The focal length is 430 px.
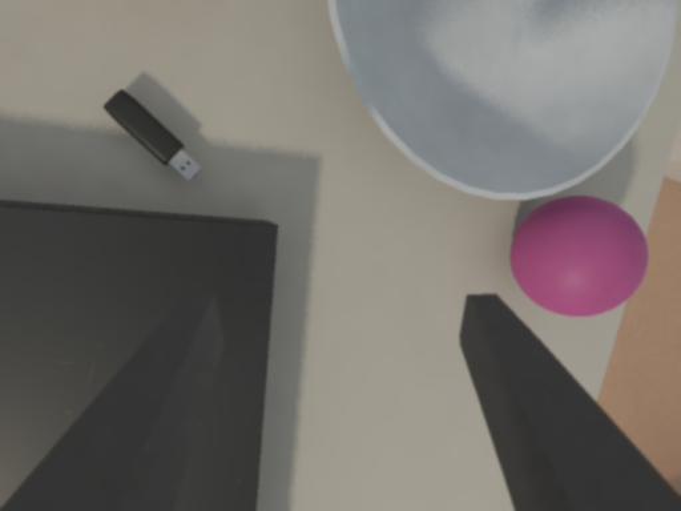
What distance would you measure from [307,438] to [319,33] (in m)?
0.215

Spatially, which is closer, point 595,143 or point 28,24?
point 28,24

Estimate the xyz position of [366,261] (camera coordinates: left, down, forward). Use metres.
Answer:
(-0.014, 0.003, 0.237)

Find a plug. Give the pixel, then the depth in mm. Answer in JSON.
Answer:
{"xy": [150, 133], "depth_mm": 185}

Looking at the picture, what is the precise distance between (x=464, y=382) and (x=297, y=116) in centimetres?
18.7

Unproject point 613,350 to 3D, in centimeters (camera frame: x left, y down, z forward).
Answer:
(-99.0, 34.5, 155.4)

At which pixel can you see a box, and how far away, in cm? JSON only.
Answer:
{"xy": [107, 309], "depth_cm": 17.0}

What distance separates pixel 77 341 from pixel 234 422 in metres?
0.073

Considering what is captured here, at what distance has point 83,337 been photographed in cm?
16.9

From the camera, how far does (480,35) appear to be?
234 mm

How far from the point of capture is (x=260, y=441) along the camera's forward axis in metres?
0.197

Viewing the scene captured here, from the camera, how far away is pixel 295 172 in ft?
0.717

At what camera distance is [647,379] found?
5.342 feet

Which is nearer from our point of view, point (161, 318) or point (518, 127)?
point (161, 318)

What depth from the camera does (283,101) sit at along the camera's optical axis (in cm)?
21.2

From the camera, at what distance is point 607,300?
212mm

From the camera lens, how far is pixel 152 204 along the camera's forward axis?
0.658 feet

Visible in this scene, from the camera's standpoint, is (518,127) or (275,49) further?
(518,127)

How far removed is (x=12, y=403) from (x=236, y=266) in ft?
0.323

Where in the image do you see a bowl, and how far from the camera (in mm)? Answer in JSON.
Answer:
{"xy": [507, 84], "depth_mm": 242}

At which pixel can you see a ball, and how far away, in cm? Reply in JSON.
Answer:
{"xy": [579, 256], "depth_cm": 20.7}
